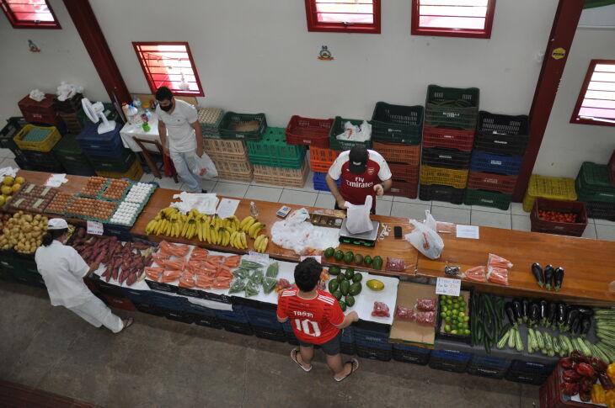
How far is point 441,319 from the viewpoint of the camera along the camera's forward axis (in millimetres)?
4770

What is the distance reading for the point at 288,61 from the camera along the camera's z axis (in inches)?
265

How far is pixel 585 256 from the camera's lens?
4.75 meters

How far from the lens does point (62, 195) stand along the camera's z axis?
6.43 m

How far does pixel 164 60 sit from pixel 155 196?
2.54 m

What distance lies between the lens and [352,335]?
198 inches

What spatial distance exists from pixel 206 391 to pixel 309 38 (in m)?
4.99

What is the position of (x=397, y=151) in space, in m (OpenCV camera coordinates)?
(1.36, -0.79, 6.63)

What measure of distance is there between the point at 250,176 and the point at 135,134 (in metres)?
2.08

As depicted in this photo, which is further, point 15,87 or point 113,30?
point 15,87

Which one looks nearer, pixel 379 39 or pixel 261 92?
pixel 379 39

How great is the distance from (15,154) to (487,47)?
8476 millimetres

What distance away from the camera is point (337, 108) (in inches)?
279

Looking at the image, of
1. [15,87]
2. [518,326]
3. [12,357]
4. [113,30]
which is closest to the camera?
[518,326]

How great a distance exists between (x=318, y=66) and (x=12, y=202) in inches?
198

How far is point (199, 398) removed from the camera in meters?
5.29

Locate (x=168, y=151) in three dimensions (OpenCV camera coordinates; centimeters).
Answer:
(-227, -87, 715)

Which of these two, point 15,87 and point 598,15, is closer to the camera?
point 598,15

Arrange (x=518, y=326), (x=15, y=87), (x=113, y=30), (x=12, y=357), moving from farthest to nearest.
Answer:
(x=15, y=87)
(x=113, y=30)
(x=12, y=357)
(x=518, y=326)

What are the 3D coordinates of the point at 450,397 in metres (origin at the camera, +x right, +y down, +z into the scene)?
(1.63, 2.21, 4.98)

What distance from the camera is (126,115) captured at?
303 inches

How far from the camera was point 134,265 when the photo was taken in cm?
565

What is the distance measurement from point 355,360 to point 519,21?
4.66 metres
